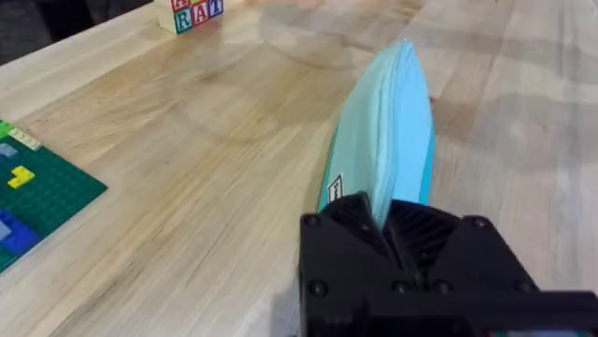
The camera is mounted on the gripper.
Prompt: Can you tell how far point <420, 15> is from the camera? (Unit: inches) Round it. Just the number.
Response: 21

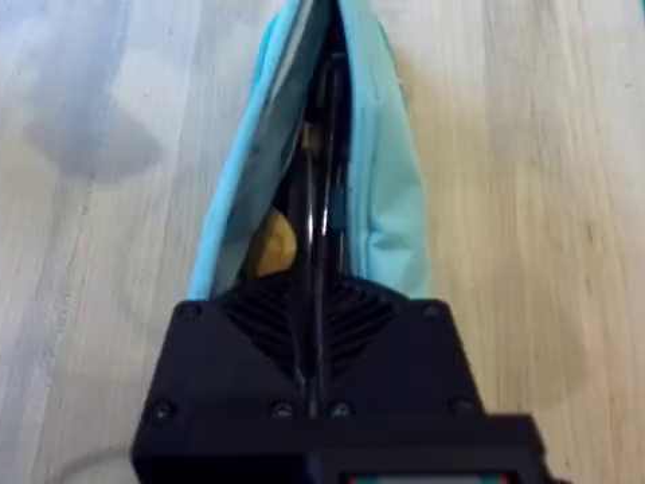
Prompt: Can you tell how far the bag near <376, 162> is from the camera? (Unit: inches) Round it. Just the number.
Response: 8

